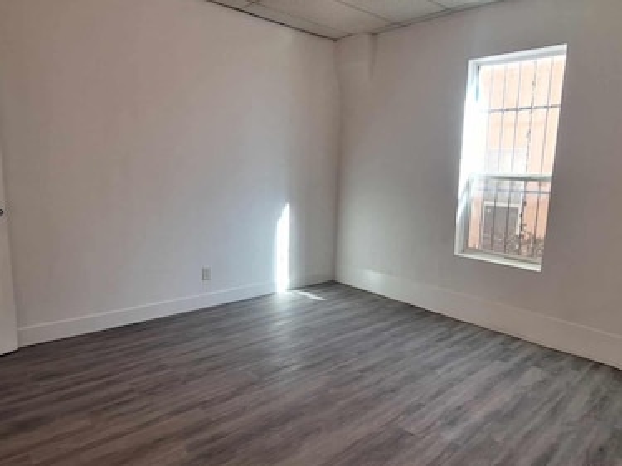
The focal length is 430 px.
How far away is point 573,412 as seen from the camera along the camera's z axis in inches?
92.2

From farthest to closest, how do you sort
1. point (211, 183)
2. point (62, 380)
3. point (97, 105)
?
point (211, 183) > point (97, 105) > point (62, 380)

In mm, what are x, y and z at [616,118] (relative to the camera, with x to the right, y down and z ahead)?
(2144, -799, 2794)

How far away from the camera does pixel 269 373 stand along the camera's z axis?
113 inches

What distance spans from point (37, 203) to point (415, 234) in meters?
3.14

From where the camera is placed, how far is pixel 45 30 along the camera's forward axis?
3.25 metres

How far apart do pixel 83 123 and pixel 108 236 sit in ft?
2.87

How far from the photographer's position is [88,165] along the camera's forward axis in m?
3.51

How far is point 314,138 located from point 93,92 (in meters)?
2.16

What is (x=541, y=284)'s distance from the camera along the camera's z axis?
128 inches

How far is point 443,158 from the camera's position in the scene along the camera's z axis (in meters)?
3.94

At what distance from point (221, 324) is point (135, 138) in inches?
66.2

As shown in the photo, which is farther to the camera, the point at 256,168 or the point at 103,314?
the point at 256,168

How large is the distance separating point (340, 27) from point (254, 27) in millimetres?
852

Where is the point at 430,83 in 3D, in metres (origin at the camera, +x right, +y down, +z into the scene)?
(1.16, -1.41, 3.99)

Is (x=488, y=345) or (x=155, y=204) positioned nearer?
(x=488, y=345)

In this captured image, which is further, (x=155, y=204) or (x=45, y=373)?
(x=155, y=204)

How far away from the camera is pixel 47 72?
328cm

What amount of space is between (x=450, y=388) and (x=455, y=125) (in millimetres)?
2350

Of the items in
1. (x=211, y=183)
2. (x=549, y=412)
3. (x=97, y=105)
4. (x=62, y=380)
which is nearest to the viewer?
(x=549, y=412)

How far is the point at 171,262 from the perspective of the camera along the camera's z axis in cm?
401

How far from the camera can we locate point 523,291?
3.39m

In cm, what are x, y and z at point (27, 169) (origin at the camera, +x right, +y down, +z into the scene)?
(-195, -44, 327)
